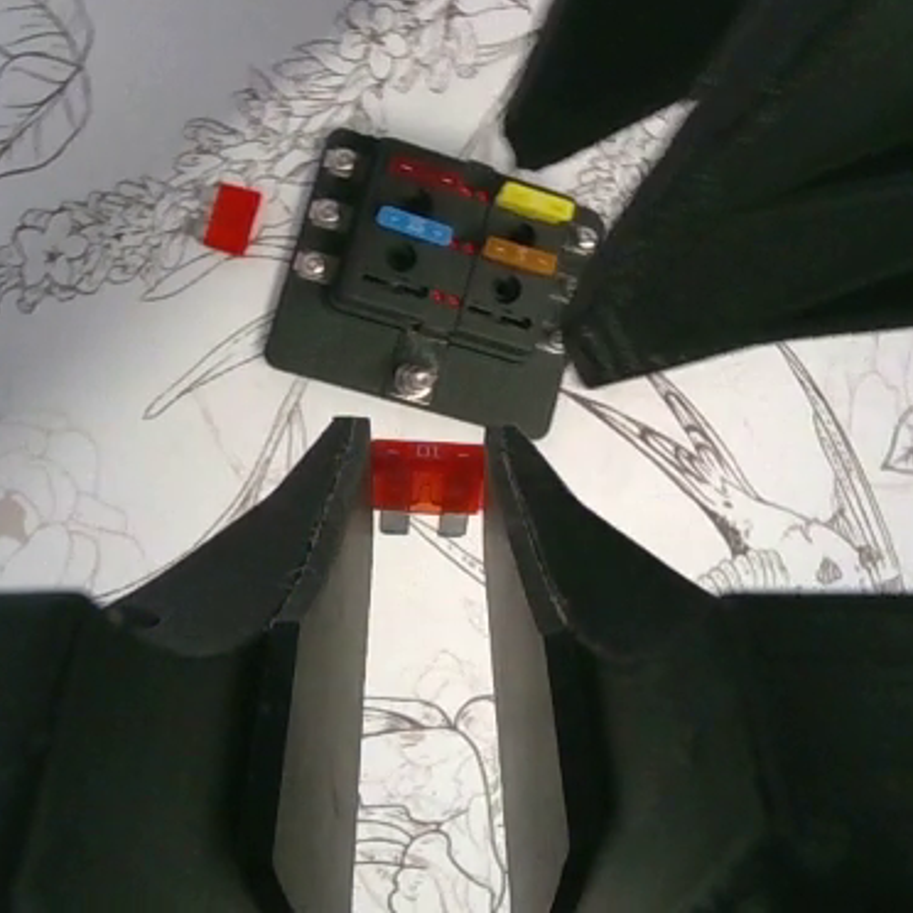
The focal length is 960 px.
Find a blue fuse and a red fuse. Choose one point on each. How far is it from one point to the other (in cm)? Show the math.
Blue fuse: pixel (430, 231), depth ≈ 25.0 cm
Red fuse: pixel (229, 227), depth ≈ 26.8 cm
Difference across the image ≈ 5.6 cm
Depth difference = 26.8 - 25.0 = 1.8 cm
Distance = √(difference across the image² + depth difference²) = √(5.6² + 1.8²) = 5.9 cm
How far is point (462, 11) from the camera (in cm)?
28.5
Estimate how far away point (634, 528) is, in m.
0.29
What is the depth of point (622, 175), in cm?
29.4
